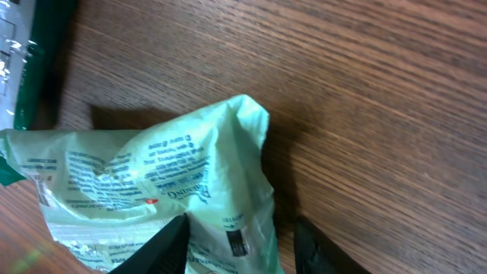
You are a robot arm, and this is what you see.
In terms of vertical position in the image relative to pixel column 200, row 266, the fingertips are further up.
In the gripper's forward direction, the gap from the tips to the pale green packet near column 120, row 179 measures 0.6 centimeters.
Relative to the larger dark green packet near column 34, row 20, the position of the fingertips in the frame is lower.
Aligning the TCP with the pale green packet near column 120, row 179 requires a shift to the left.
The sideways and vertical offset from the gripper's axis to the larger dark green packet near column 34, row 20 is 8.3 centimeters left and 7.3 centimeters up.
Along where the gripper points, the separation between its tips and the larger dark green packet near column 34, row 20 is 3.7 centimeters.
